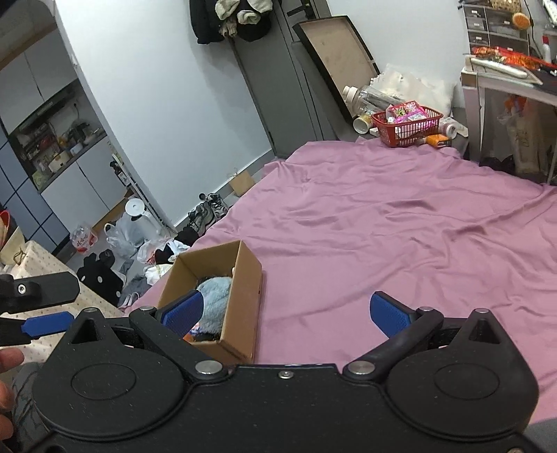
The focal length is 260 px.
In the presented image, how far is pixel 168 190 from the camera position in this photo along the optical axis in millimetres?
1438

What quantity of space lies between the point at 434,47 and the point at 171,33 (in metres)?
1.368

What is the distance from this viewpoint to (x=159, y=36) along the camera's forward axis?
1.038 meters

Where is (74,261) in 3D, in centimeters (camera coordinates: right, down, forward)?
(-208.8, 31.6, 192.4)

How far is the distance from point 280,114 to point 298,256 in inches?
53.99

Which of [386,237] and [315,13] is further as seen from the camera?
[315,13]

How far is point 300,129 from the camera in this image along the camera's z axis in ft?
5.200

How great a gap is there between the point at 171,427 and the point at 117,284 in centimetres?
167.1

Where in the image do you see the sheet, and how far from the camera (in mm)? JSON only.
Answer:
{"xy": [400, 227], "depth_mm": 455}

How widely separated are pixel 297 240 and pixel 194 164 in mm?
1219

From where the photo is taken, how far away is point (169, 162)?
1387 mm

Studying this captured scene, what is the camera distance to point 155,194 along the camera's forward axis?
1391 millimetres

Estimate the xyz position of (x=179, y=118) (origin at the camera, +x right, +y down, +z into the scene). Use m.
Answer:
(-0.625, -0.654, 1.340)

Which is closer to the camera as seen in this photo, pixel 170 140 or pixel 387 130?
pixel 387 130

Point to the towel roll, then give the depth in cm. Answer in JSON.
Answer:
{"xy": [216, 296], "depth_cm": 36.5}

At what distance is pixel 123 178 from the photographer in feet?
4.865

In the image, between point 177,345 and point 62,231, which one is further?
point 62,231

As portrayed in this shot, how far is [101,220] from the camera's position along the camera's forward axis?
84.50 inches

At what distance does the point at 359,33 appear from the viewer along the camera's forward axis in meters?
0.872

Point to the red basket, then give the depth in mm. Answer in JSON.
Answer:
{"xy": [405, 127], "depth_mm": 641}
